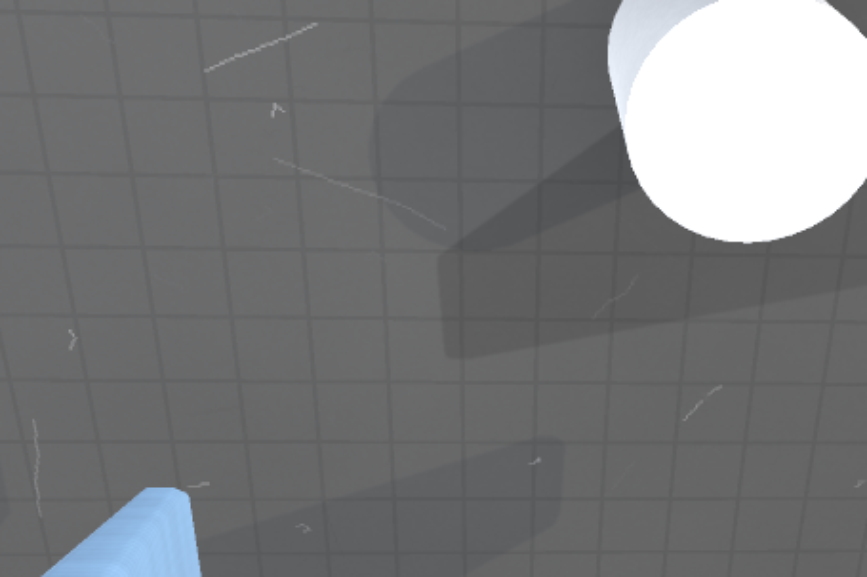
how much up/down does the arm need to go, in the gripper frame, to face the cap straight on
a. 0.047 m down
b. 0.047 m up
b
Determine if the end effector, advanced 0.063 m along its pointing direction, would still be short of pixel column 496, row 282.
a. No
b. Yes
a
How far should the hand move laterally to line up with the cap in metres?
0.017 m right
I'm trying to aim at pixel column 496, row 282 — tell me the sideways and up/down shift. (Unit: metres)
0.010 m left / 0.013 m up
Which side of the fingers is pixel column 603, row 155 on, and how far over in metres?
0.004 m right
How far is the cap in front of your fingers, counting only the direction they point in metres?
0.008 m
